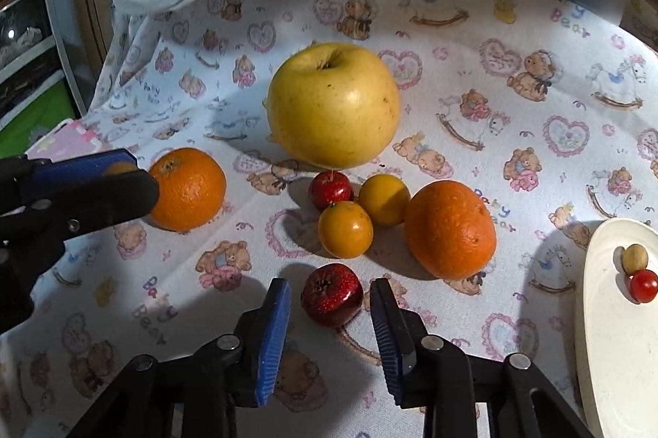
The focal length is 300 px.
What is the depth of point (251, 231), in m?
0.164
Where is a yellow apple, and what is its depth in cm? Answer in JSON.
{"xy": [330, 104], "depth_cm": 14.7}
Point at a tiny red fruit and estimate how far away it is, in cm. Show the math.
Position in the image: (330, 186)
Opposite edges: (309, 196), (349, 181)
Size in pixels = sqrt((349 - 309)**2 + (196 - 181)**2) = 43 px
Actual size ~ 2.4 cm
Distance from the camera = focal length * actual size / size in pixels = 300 * 2.4 / 43 = 16.7 cm
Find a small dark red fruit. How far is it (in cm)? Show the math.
Position in the image: (330, 297)
Opposite edges: (310, 317), (354, 273)
Size in pixels = sqrt((354 - 310)**2 + (317 - 273)**2) = 62 px
Actual size ~ 2.6 cm
Distance from the camera = focal length * actual size / size in pixels = 300 * 2.6 / 62 = 12.6 cm
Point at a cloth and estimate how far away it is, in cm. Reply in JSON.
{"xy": [566, 151], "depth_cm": 15.7}
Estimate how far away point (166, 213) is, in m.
0.142
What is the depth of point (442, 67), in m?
0.174
